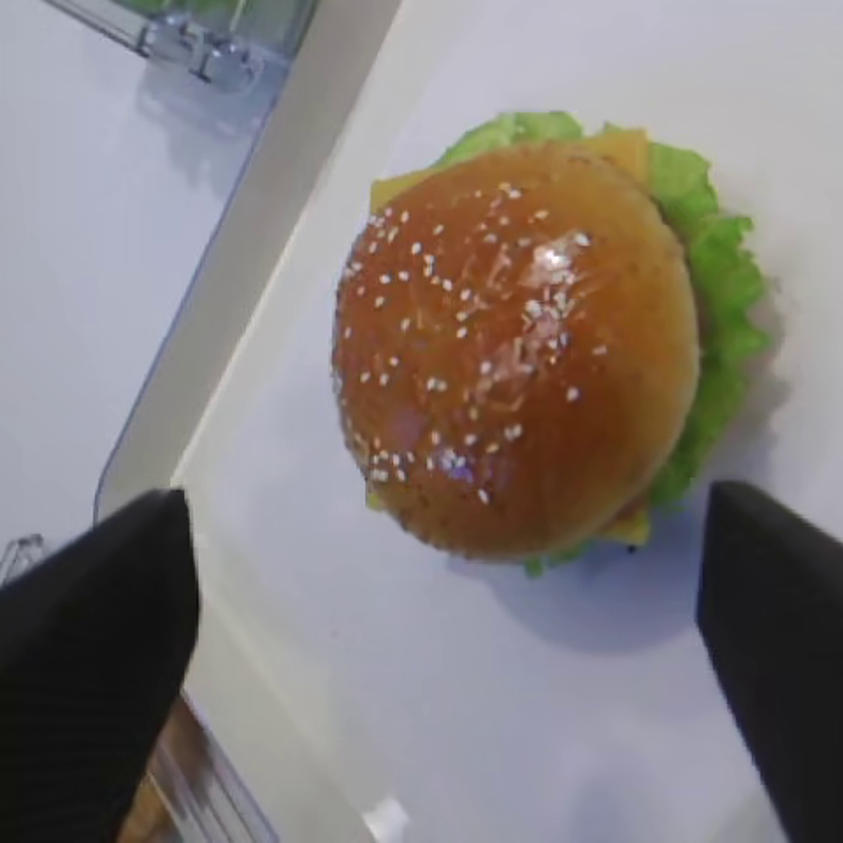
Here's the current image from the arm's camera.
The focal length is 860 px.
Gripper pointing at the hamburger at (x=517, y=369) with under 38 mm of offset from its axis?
yes

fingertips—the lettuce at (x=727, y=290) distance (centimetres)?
11.1 cm

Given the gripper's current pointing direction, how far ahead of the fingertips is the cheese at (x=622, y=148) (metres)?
0.095 m

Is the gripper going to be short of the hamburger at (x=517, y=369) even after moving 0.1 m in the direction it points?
no

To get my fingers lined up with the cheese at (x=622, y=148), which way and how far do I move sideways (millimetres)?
right by 41 mm

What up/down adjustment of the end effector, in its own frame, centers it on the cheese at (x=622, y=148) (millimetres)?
up by 48 mm

